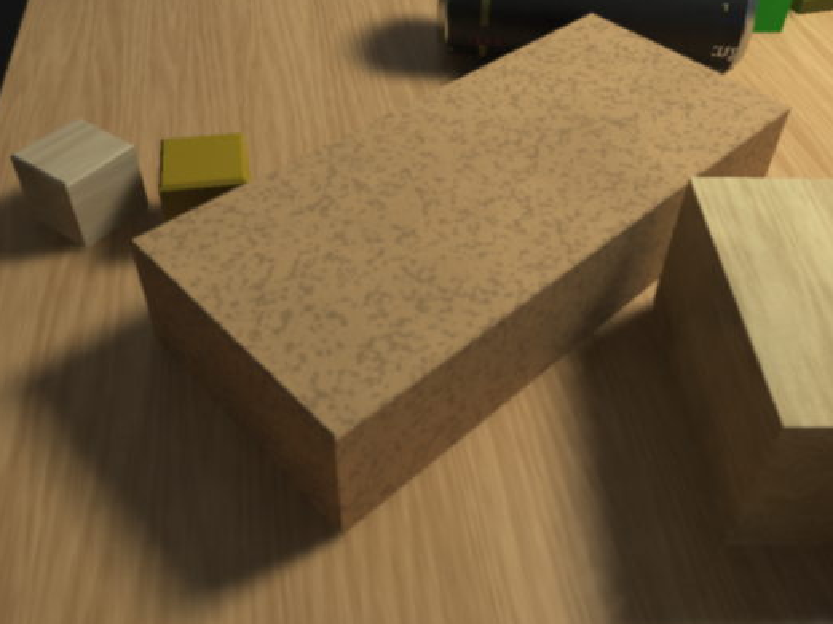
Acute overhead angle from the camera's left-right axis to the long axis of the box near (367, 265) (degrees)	43
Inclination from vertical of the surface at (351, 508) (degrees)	0
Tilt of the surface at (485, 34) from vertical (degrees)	12
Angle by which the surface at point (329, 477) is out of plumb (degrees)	0
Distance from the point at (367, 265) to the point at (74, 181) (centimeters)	11
